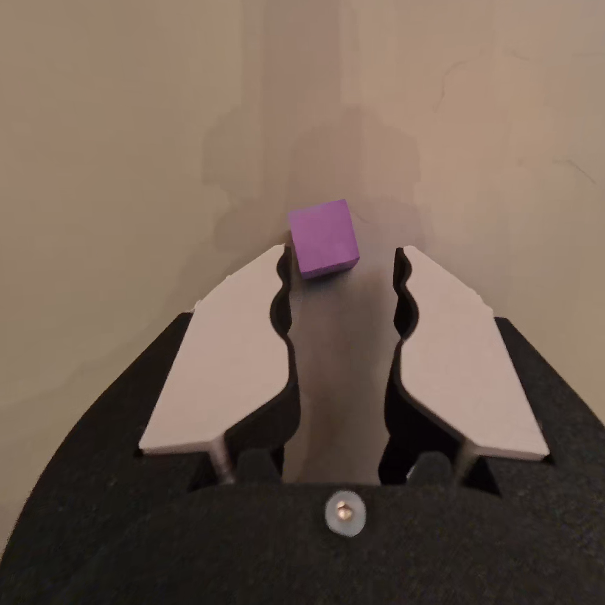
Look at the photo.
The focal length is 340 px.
The spot at [249, 123] has a depth from the camera of 16 centimetres.
Seen from the camera, the spot at [185, 78] lies at a depth of 17 centimetres.
The Euclidean distance from the spot at [36, 474] to the spot at [36, 368] measures 4 centimetres.
The spot at [36, 368] lies at roughly 17 centimetres from the camera.
A string stretched from the spot at [249, 123] to the spot at [108, 85] would measure 7 centimetres.
